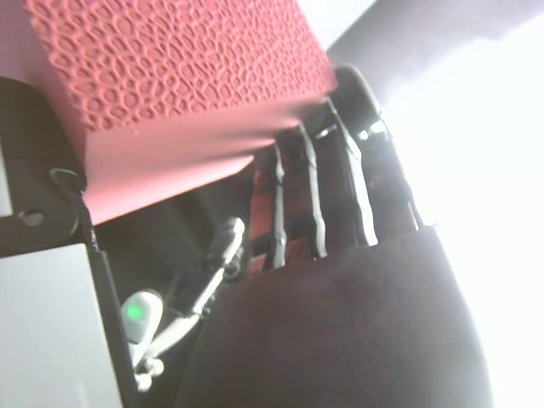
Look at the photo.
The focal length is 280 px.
Next: depth of the point at (362, 14) minus depth of the point at (501, 41). (Unit: mm) Just the number. 88
Depth to the point at (403, 80), please. (Unit: mm) Just the number. 408
is the point at (385, 29) behind the point at (498, 38) depth-wise
(Y/N) Y
What's the distance from my viewpoint to the point at (427, 15)? (Unit: mm) Just the number. 340
how far away is the point at (434, 54) from the camera in this shot
(Unit: mm) Just the number. 360
how far away is the point at (385, 29) from the point at (362, 14)
(Unit: mm) Just the number. 41
